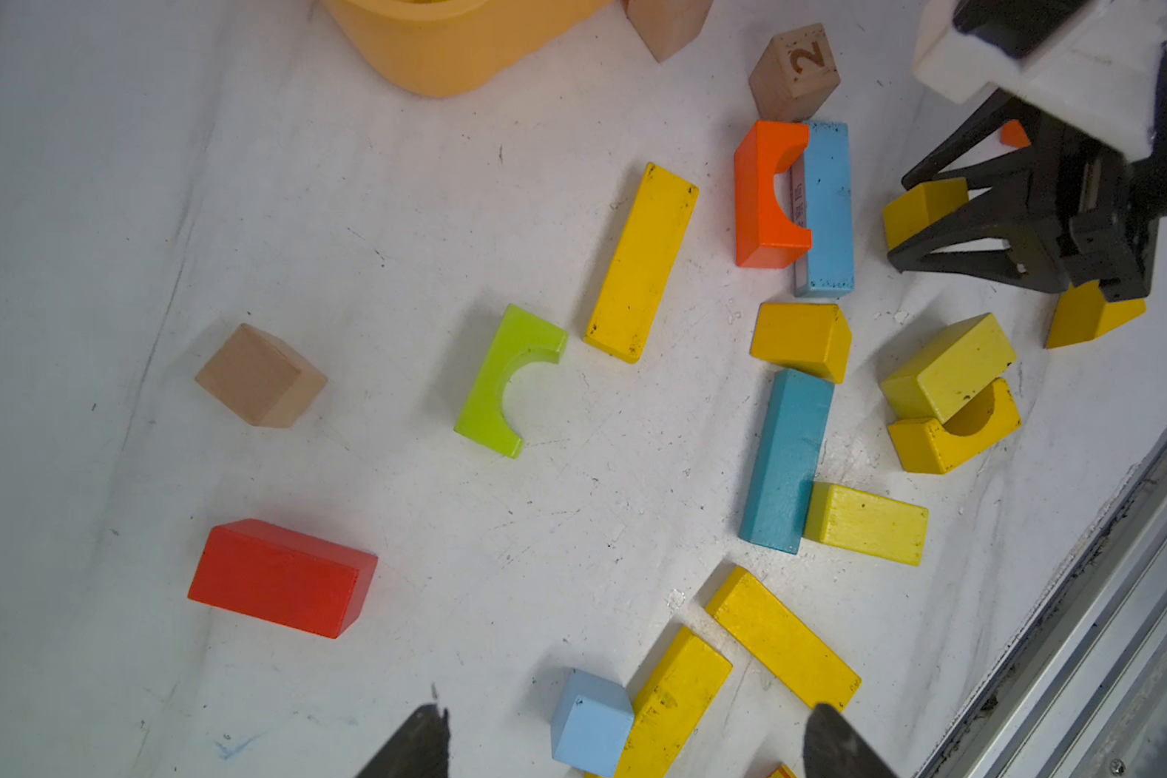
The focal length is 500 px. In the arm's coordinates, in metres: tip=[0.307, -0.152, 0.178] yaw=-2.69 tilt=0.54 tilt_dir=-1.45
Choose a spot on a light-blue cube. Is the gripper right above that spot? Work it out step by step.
Light-blue cube: pixel (592, 722)
Going straight down, the gripper lands at: (553, 562)
Offset right in the image ≈ 0.016 m
Offset up in the image ≈ -0.064 m
Image right, in the arm's axes = (cos(yaw), sin(yaw)) = (cos(-2.69), sin(-2.69)) = (-0.900, -0.436)
Image up, in the arm's axes = (-sin(yaw), cos(yaw)) = (0.436, -0.900)
Move = offset right × image right + offset up × image up = 0.016 × (-0.900, -0.436) + (-0.064) × (0.436, -0.900) = (-0.042, 0.051) m
Target = tip + move = (0.307, -0.152) + (-0.042, 0.051) = (0.265, -0.101) m
Distance to move = √((-0.042)² + 0.051²) = 0.066 m
Lined up (within 0.02 m)? 0.066 ≥ 0.02, so no
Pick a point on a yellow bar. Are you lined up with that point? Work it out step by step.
Yellow bar: pixel (666, 198)
Going straight down, the gripper lands at: (553, 562)
Offset right in the image ≈ 0.056 m
Offset up in the image ≈ 0.174 m
Image right, in the arm's axes = (cos(yaw), sin(yaw)) = (cos(-2.69), sin(-2.69)) = (-0.900, -0.436)
Image up, in the arm's axes = (-sin(yaw), cos(yaw)) = (0.436, -0.900)
Move = offset right × image right + offset up × image up = 0.056 × (-0.900, -0.436) + 0.174 × (0.436, -0.900) = (0.025, -0.181) m
Target = tip + move = (0.307, -0.152) + (0.025, -0.181) = (0.332, -0.333) m
Distance to move = √(0.025² + (-0.181)²) = 0.183 m
Lined up (within 0.02 m)? 0.183 ≥ 0.02, so no
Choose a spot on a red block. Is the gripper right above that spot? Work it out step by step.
Red block: pixel (272, 574)
Going straight down, the gripper lands at: (553, 562)
Offset right in the image ≈ -0.119 m
Offset up in the image ≈ 0.005 m (measured parallel to the ground, though from here the point appears below the landing spot)
Image right, in the arm's axes = (cos(yaw), sin(yaw)) = (cos(-2.69), sin(-2.69)) = (-0.900, -0.436)
Image up, in the arm's axes = (-sin(yaw), cos(yaw)) = (0.436, -0.900)
Move = offset right × image right + offset up × image up = -0.119 × (-0.900, -0.436) + 0.005 × (0.436, -0.900) = (0.109, 0.047) m
Target = tip + move = (0.307, -0.152) + (0.109, 0.047) = (0.416, -0.105) m
Distance to move = √(0.109² + 0.047²) = 0.119 m
Lined up (within 0.02 m)? 0.119 ≥ 0.02, so no
